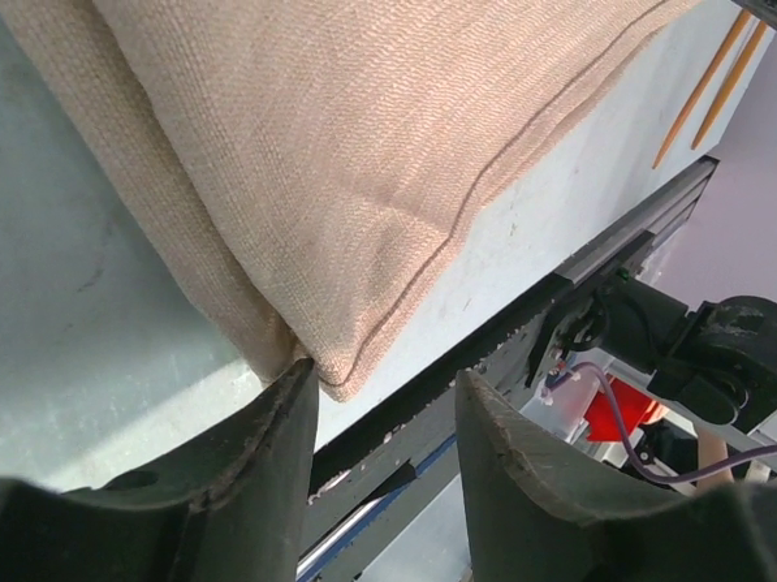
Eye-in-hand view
How far is it, along the gripper's heading, from the fingertips to the cloth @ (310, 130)?
About 0.9 in.

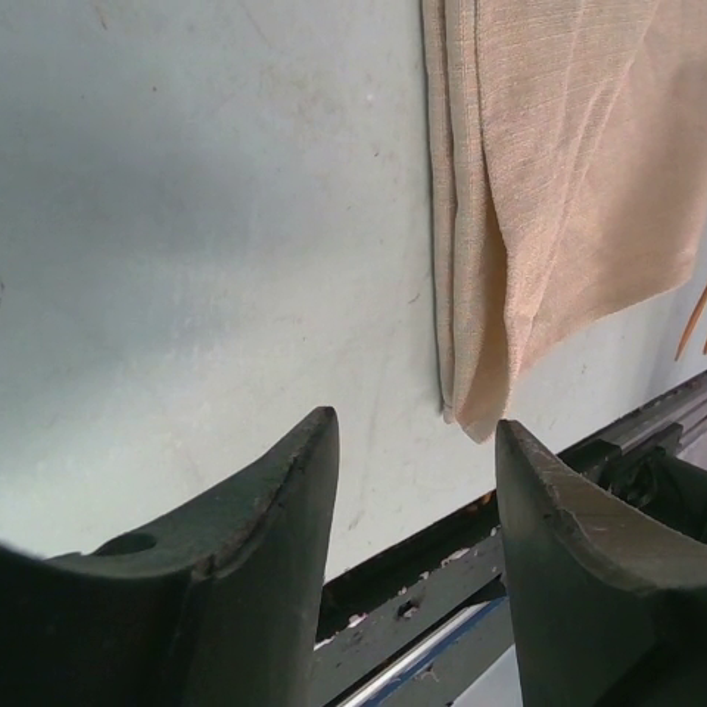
How far is it, along the gripper's heading, from the fingertips to the cloth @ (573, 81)?
About 5.8 in.

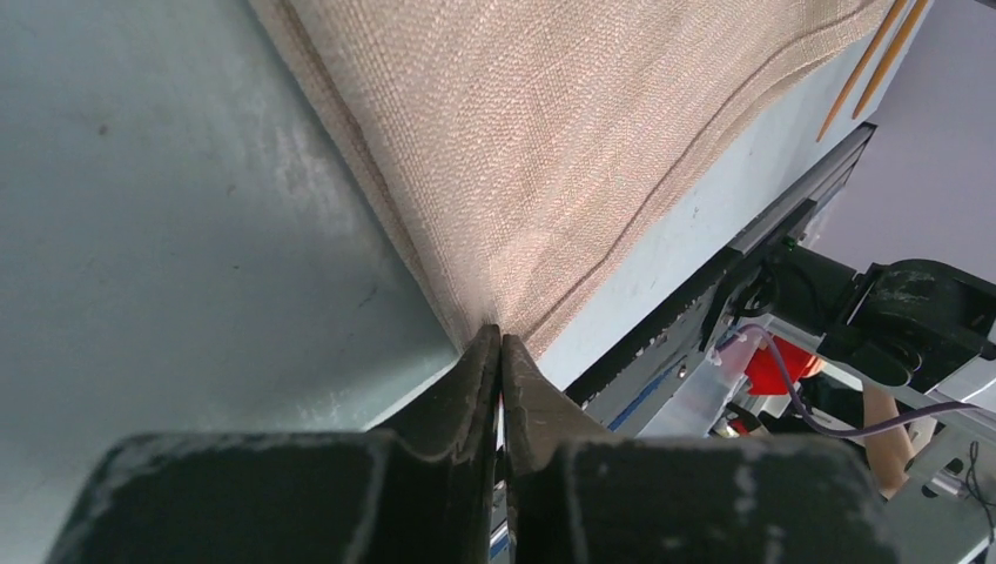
How far is it, along the gripper's heading, from the fingertips to the cloth @ (530, 118)?
About 0.7 in.

